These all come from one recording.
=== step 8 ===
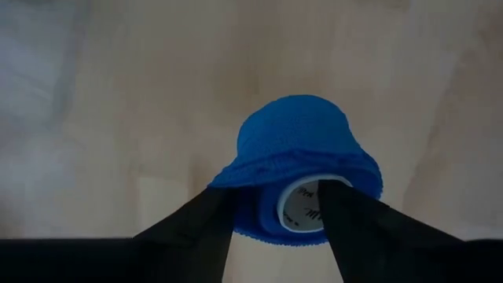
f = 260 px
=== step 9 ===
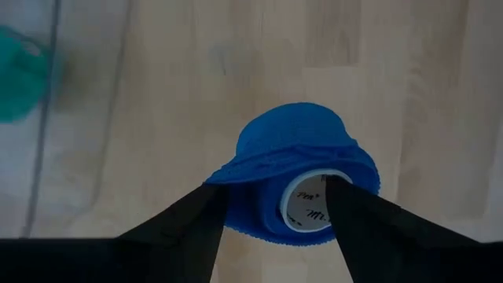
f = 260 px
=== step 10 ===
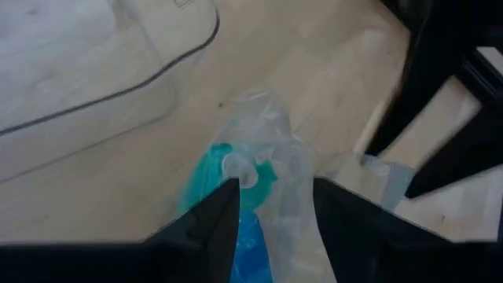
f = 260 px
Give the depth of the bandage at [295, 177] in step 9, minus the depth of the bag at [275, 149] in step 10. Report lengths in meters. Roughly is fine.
-0.16 m
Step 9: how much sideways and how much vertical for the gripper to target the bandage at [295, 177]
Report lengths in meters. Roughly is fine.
Right by 0.01 m; up by 0.01 m
